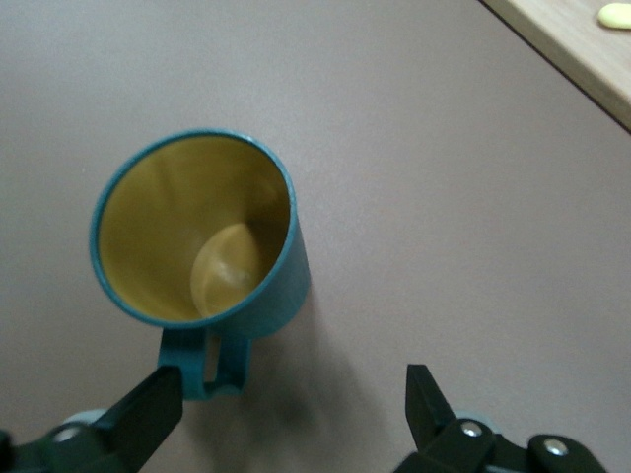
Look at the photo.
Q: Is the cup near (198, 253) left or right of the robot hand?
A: Left.
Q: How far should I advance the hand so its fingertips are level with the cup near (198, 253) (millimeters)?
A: Approximately 69 millimeters.
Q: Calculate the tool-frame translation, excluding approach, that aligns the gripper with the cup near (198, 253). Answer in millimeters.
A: 61 millimeters left, 49 millimeters up.
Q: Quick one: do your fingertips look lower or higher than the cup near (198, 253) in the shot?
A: Lower.
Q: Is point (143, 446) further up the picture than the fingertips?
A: No.
